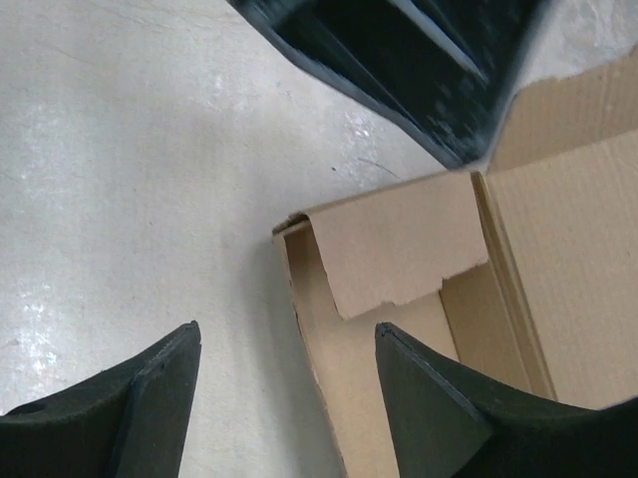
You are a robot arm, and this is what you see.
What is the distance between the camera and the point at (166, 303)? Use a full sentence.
The point at (166, 303) appears at a camera distance of 22.4 cm.
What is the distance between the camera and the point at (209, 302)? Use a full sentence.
The point at (209, 302) appears at a camera distance of 23.0 cm.
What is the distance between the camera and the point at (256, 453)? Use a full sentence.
The point at (256, 453) appears at a camera distance of 22.9 cm.
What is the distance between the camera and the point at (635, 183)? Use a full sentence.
The point at (635, 183) appears at a camera distance of 20.7 cm.
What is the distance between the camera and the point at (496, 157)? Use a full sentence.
The point at (496, 157) appears at a camera distance of 21.3 cm.
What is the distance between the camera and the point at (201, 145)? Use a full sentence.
The point at (201, 145) appears at a camera distance of 23.7 cm.
